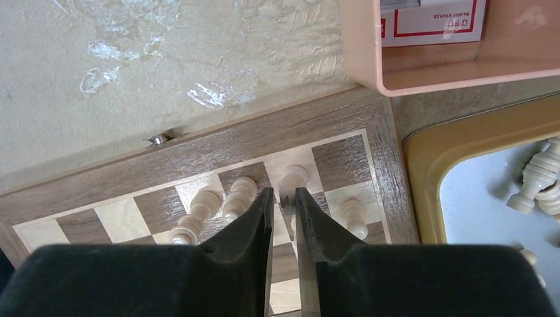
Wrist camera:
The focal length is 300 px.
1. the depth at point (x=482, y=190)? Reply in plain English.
The depth is 0.204 metres.
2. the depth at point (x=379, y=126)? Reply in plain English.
The depth is 0.173 metres.
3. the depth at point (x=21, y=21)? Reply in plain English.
The depth is 0.193 metres.
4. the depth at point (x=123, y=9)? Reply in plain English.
The depth is 0.186 metres.
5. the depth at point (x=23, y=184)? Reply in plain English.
The depth is 0.209 metres.
